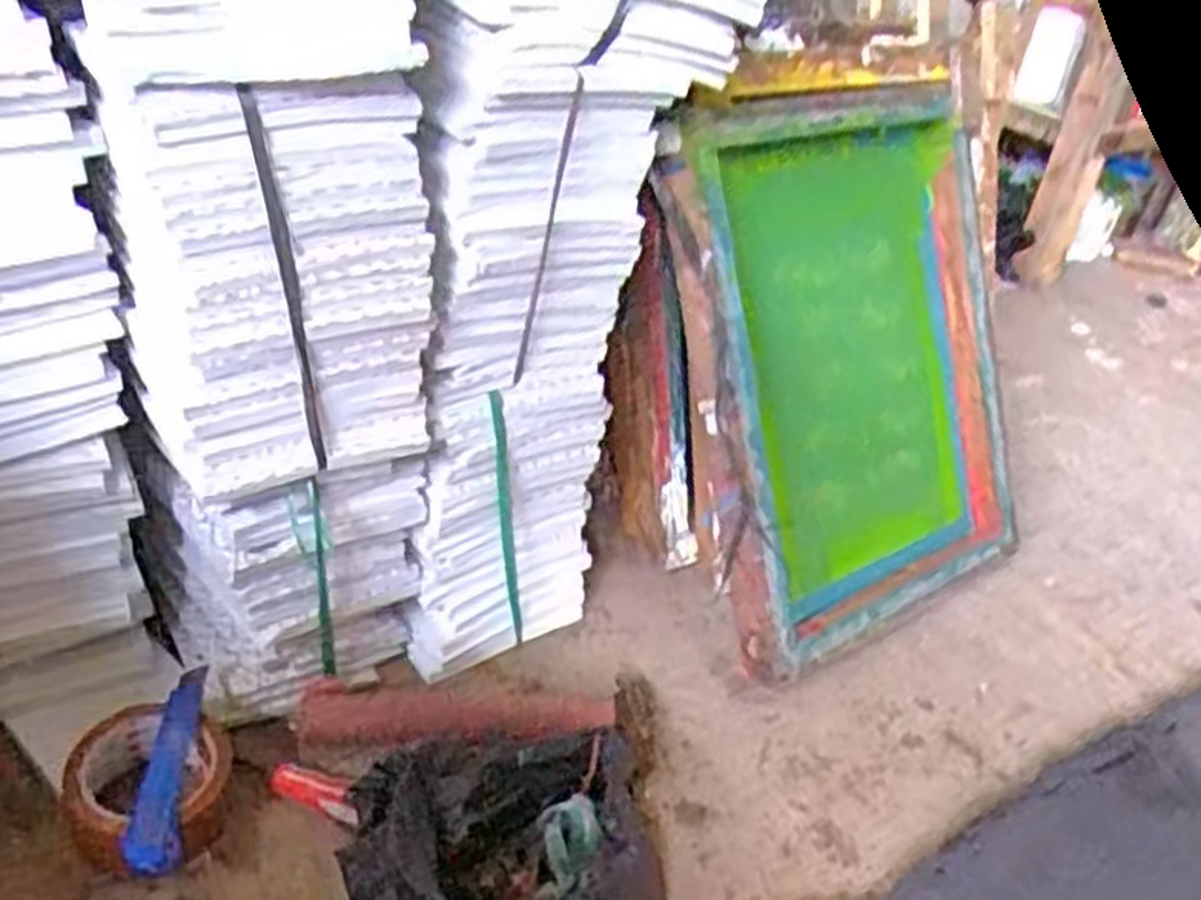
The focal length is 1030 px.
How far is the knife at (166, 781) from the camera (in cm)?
70.1
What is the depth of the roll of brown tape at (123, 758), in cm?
68.7
